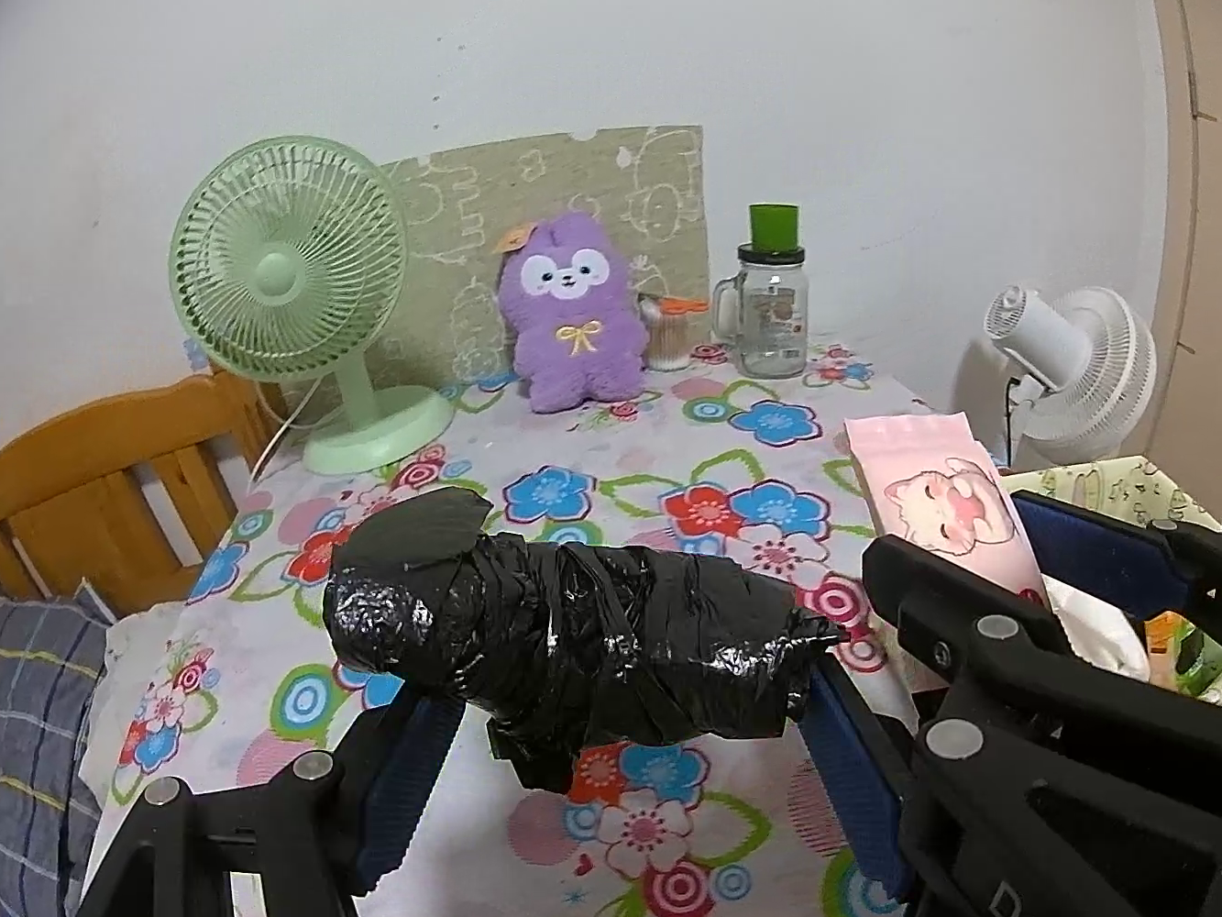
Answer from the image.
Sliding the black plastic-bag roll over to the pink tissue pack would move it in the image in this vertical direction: up.
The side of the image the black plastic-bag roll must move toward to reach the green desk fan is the left.
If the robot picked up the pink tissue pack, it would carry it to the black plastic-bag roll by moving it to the left in the frame.
